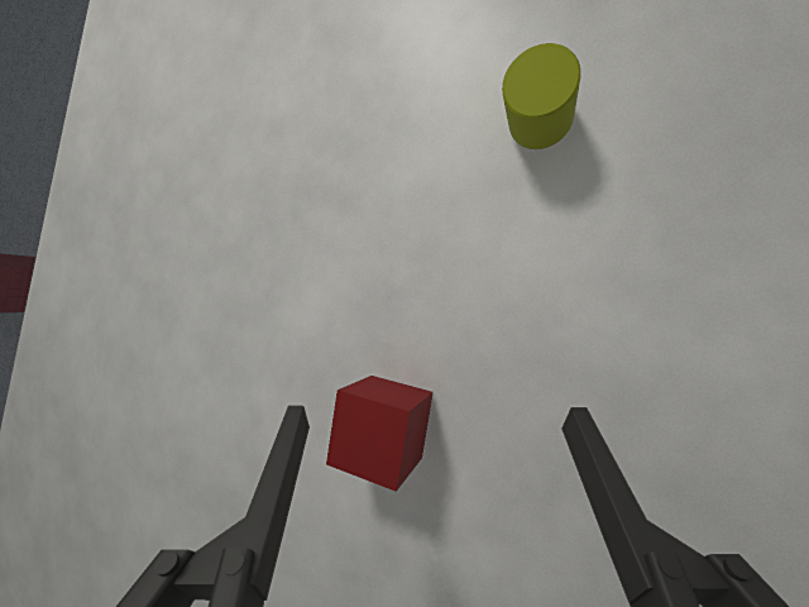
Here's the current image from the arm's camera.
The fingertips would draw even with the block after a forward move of 2 centimetres.
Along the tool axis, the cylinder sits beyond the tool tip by 9 centimetres.
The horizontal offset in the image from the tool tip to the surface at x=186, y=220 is 17 centimetres left.
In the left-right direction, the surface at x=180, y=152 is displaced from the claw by 17 centimetres left.
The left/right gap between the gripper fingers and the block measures 2 centimetres left.
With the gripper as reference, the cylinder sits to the right.
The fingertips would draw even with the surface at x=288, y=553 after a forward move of 1 centimetre.
